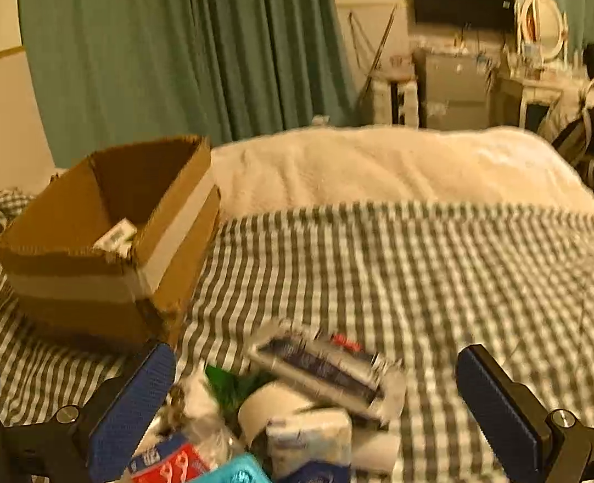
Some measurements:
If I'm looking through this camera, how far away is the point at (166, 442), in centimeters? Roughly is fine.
19
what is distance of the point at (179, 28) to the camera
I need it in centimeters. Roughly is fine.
169
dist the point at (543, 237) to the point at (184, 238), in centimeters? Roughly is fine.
45
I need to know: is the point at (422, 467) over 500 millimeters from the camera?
Nope
